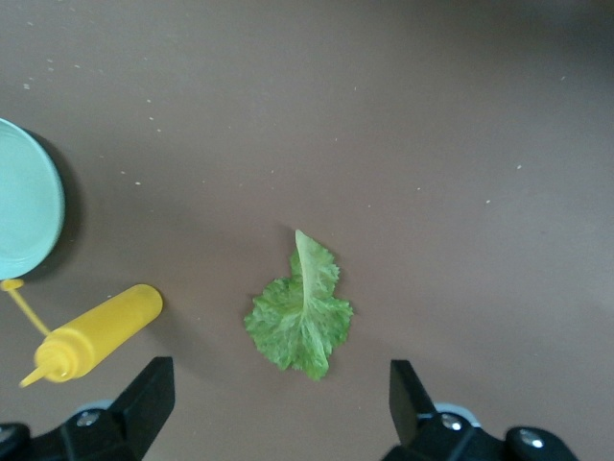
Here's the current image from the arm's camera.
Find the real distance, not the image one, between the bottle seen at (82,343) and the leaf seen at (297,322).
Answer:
Around 8.2 inches, point to point.
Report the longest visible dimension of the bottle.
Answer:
It's about 6.2 inches long.
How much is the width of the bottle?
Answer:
It's about 1.8 inches across.
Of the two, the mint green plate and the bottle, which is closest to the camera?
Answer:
Should be the bottle.
